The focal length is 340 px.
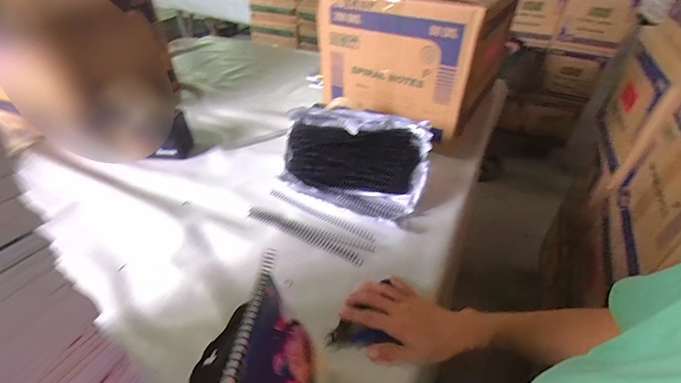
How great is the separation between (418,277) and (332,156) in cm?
26.3

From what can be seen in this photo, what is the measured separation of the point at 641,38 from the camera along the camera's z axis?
0.853m

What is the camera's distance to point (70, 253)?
21.56 inches

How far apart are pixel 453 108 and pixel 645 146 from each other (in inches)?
17.31

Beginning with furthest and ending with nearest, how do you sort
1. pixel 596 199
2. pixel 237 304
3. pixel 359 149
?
pixel 596 199 > pixel 359 149 > pixel 237 304

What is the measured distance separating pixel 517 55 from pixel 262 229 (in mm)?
1725

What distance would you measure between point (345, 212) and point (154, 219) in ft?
1.098

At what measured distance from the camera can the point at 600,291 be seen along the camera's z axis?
92.6 cm

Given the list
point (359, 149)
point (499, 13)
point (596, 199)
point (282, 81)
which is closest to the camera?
point (359, 149)

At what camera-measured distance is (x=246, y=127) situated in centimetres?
84.4

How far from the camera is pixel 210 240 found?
55.9cm

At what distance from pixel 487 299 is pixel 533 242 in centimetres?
39.2

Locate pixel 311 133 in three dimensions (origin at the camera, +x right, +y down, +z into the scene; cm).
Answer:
(-5.7, -11.3, 66.1)

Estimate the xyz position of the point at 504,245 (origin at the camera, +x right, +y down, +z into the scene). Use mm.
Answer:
(752, 247, 1547)

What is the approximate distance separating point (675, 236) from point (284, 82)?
991mm

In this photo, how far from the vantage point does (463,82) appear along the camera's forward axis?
2.066 feet

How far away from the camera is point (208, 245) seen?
21.69 inches

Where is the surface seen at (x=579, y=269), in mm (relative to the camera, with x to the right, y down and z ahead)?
(797, 261, 1125)

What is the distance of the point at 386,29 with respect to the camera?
24.94 inches

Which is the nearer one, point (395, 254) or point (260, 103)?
point (395, 254)

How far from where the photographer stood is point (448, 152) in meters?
0.735

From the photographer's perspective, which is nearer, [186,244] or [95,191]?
[186,244]

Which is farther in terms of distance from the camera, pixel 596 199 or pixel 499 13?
pixel 596 199
